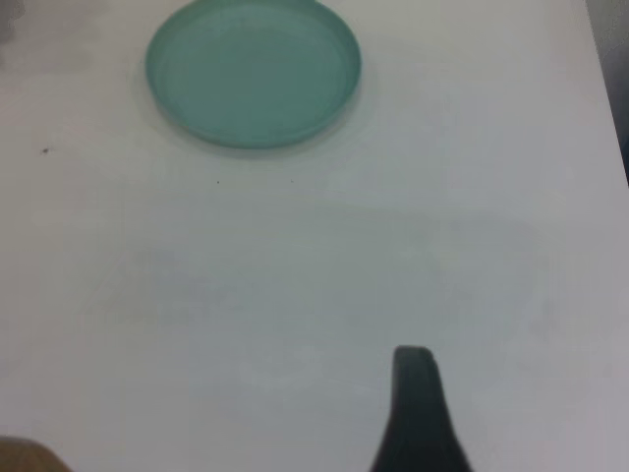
> What is the distance between the camera and the spot at pixel (598,211)?
51.2 centimetres
> distance from camera to the spot at pixel (341,261)?
48.2 centimetres
> how far is it the spot at pixel (461,132) to the spot at pixel (18,268)
39.6 centimetres
> Checking: how far is the spot at pixel (270,206) from my camera right now?
50.7 centimetres
